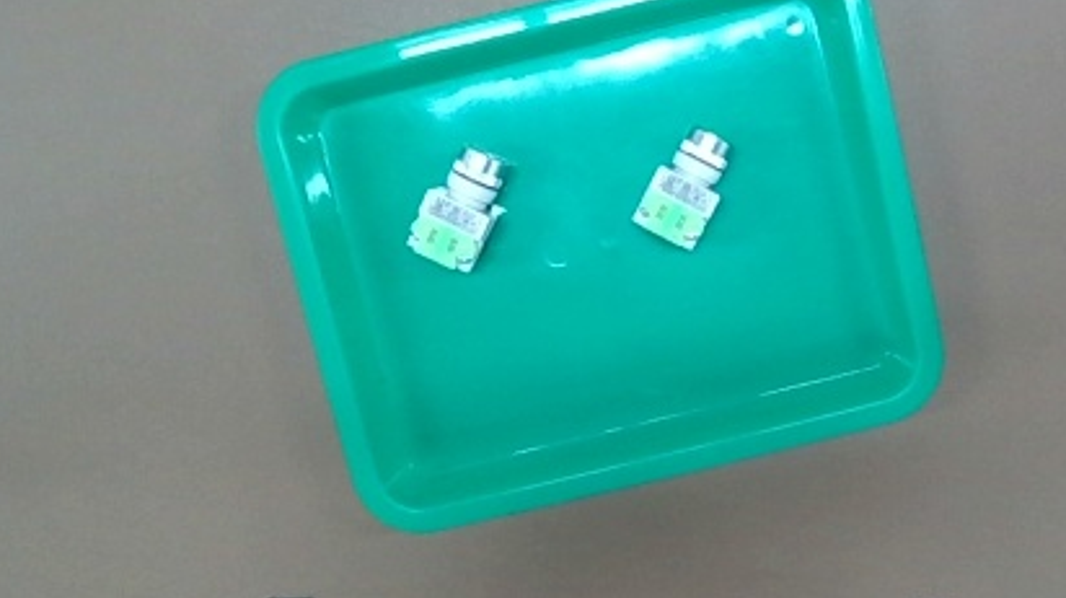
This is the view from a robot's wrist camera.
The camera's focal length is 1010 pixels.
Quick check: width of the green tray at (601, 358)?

33.0 cm

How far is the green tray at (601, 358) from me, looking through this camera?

57.4 cm

